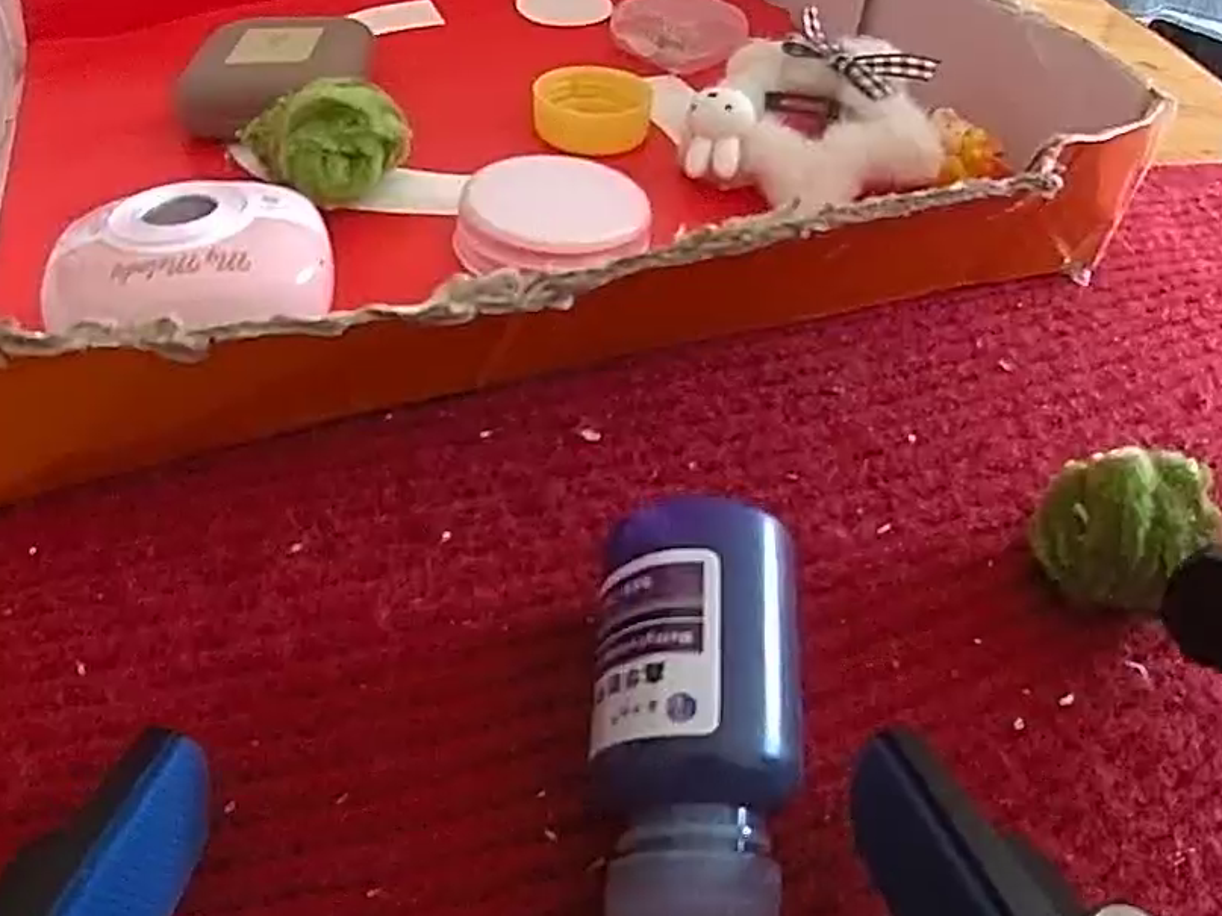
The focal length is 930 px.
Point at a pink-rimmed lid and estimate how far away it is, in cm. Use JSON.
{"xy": [529, 214], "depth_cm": 17.2}
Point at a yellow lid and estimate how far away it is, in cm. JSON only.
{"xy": [588, 111], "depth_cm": 21.6}
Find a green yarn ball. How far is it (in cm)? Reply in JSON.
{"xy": [1118, 521], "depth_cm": 13.0}
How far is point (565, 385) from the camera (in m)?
0.168
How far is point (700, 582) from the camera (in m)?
0.112
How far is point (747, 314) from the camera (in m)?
0.171
